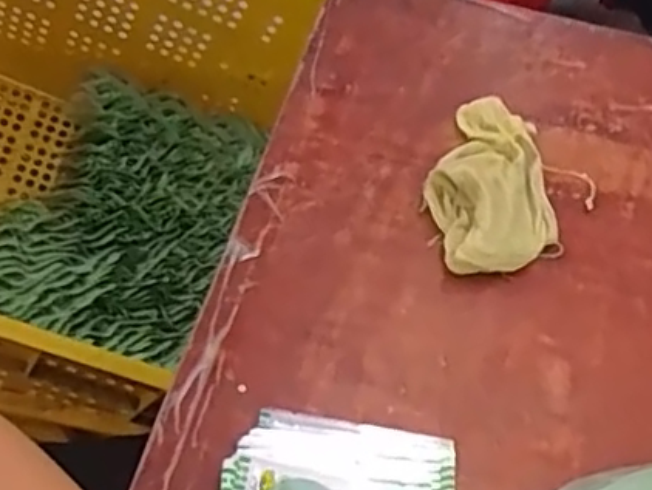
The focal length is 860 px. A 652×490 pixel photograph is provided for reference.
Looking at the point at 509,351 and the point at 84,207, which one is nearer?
the point at 509,351

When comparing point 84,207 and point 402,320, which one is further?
point 84,207

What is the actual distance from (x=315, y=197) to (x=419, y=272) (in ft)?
0.248

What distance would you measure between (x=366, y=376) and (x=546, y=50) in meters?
0.252

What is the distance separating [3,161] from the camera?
88.6 cm

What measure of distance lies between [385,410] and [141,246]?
448 millimetres

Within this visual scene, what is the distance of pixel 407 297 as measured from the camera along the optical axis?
484 mm

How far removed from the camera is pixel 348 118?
540mm

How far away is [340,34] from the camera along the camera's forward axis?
0.566 meters

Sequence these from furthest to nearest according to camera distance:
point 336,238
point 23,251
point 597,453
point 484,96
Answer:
point 23,251 → point 484,96 → point 336,238 → point 597,453

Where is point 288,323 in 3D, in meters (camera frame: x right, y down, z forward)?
(-0.021, 0.043, 0.468)

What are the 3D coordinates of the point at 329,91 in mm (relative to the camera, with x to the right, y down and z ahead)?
(2, -97, 547)

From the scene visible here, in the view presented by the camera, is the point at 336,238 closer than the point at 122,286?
Yes

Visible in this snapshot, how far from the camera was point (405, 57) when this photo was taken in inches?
22.12

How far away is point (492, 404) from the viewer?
0.459 metres

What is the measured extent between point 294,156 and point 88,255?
0.367 meters

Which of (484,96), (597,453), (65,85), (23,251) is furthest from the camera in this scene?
(65,85)

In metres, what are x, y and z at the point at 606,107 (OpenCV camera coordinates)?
(0.171, -0.085, 0.551)

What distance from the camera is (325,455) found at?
42.5 centimetres

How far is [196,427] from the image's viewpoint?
0.444 meters

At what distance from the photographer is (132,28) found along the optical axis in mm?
825

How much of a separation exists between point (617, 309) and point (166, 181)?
1.659 ft

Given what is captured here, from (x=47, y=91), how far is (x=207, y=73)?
19.5 cm
